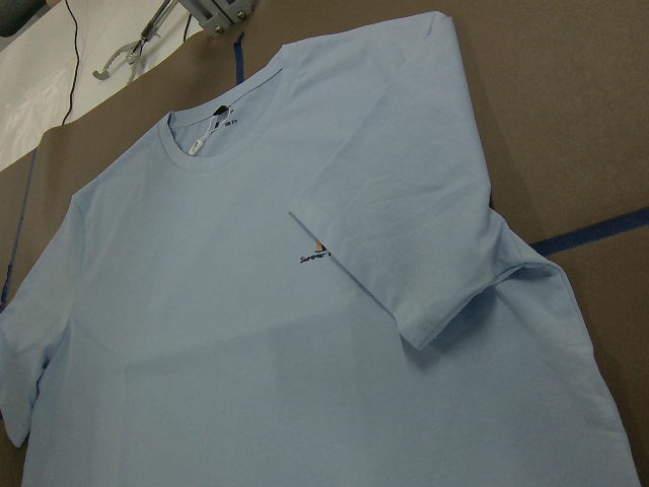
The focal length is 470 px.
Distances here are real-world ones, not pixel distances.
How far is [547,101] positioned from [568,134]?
3.1cm

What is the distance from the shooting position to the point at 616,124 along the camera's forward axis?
0.29 metres

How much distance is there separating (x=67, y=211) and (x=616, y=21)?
59.8cm

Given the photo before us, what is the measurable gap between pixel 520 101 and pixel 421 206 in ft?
0.33

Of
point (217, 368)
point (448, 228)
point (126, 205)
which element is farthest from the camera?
point (126, 205)

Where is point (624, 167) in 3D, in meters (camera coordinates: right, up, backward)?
(0.178, 0.044, -0.280)

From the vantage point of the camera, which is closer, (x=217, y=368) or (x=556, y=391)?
(x=556, y=391)

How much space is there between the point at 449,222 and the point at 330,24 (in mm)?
265

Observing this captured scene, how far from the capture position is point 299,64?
46.5cm

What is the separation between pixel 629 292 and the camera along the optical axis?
0.840 ft

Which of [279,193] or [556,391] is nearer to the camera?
[556,391]

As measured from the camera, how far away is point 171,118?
549 millimetres

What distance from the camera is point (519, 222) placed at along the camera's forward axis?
0.30m

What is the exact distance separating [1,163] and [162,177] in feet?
2.48

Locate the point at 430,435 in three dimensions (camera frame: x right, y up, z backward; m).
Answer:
(0.063, -0.116, -0.281)

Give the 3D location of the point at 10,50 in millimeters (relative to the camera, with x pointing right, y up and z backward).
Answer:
(-868, 528, -1284)

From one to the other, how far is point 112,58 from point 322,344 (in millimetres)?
818

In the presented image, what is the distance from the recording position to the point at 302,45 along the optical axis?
471mm

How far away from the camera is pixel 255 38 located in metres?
0.52

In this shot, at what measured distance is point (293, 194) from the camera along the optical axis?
0.41 metres

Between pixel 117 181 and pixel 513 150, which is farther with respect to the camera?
pixel 117 181

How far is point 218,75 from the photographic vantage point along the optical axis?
0.53m

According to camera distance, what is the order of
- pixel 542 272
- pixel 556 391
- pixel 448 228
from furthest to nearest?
pixel 448 228
pixel 542 272
pixel 556 391
